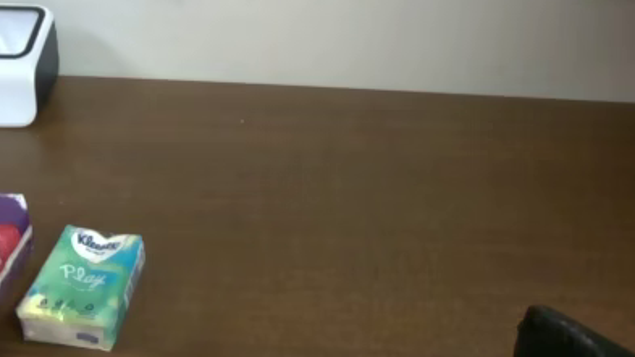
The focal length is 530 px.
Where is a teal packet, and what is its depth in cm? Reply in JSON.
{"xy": [71, 310], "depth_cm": 28.1}
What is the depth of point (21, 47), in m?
0.51
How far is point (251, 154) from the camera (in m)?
0.49
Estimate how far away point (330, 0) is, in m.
0.59
